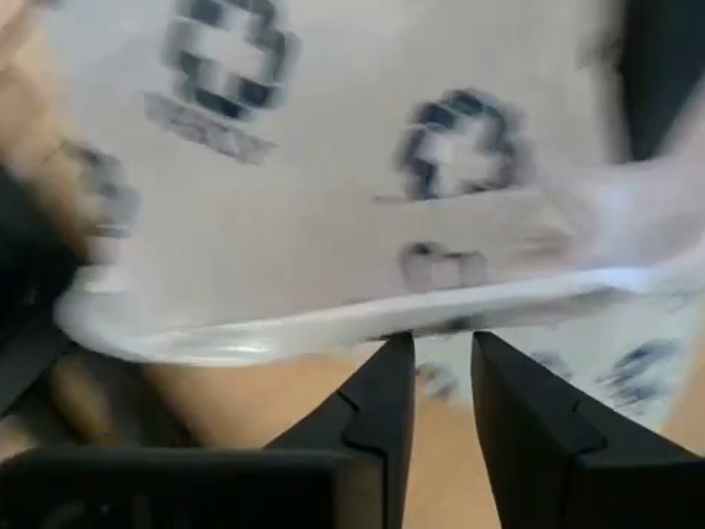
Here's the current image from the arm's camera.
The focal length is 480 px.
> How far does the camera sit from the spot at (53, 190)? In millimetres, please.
around 305 millimeters
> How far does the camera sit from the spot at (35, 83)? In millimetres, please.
around 313 millimeters
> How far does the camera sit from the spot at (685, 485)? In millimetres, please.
around 35 millimeters
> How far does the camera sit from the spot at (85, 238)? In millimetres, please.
around 296 millimeters
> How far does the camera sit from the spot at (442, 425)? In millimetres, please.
around 241 millimeters
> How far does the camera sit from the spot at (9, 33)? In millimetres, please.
around 318 millimeters
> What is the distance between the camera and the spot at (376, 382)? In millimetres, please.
around 77 millimeters
